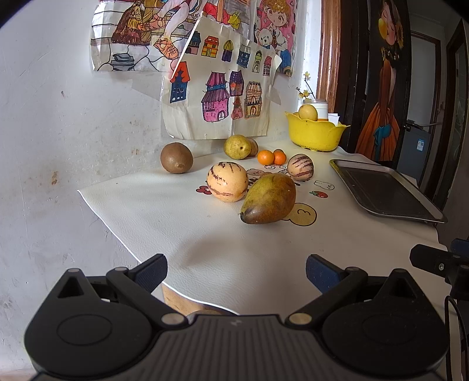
gripper opening for the kiwi located at (176,158) ... 0.05 metres
closer to viewer the yellow bowl located at (310,134) vs the dark tray located at (377,187) ... The dark tray
